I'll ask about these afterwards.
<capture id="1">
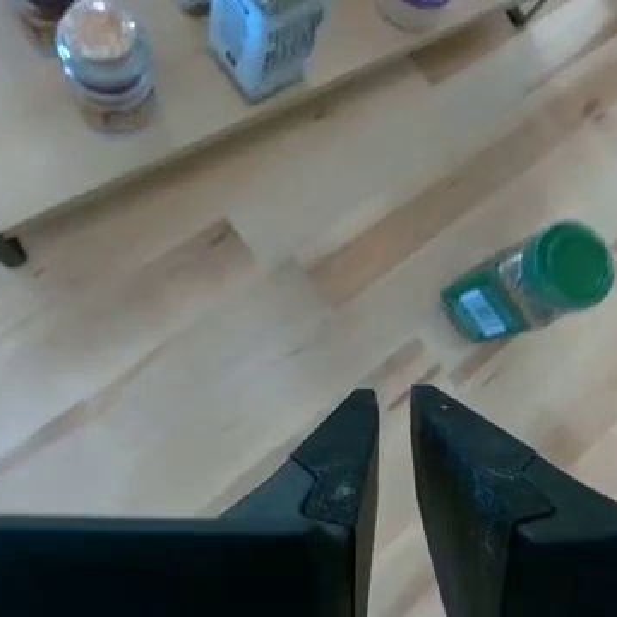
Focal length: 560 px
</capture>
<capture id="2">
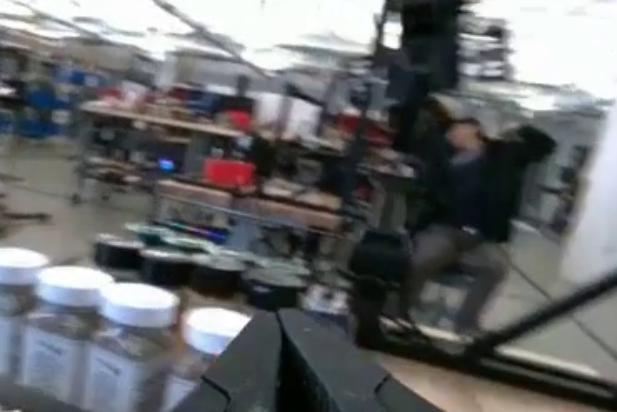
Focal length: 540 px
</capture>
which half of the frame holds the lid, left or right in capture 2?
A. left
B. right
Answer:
A
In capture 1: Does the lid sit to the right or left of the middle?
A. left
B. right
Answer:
B
